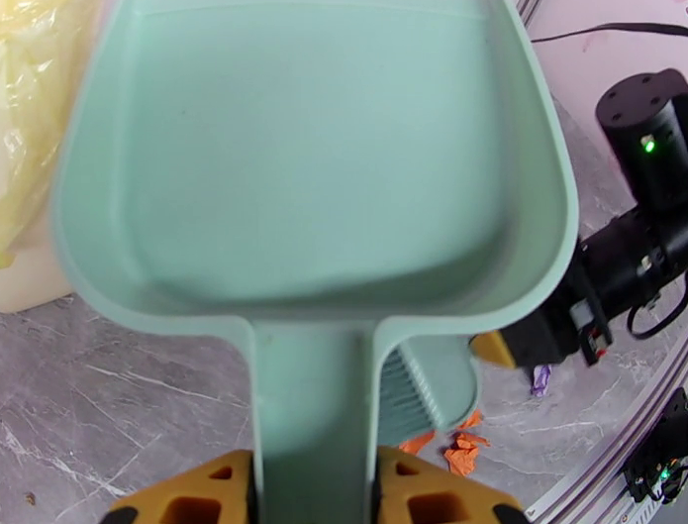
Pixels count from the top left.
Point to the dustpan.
<309, 168>

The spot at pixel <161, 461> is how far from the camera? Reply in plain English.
The spot at pixel <161, 461> sits about 28.3 cm away.

